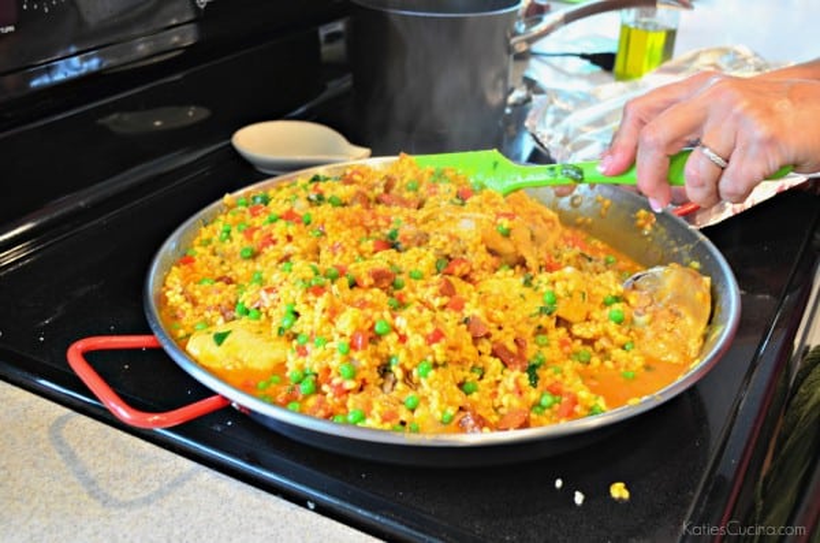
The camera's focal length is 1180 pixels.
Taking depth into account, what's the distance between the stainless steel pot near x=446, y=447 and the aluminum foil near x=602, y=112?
approximately 483 mm

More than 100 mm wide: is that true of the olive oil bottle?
no

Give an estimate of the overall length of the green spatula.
approximately 280 mm

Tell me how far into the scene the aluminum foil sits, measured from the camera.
approximately 1050 mm

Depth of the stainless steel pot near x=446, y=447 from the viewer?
approximately 658 mm

